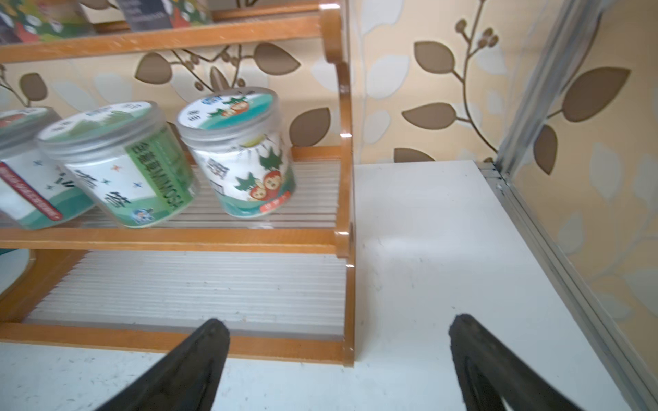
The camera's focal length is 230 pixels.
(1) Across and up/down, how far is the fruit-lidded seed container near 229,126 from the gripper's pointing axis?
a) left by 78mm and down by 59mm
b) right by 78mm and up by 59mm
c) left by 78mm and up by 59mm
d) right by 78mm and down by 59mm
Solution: c
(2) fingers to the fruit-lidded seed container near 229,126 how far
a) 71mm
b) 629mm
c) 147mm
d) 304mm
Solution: c
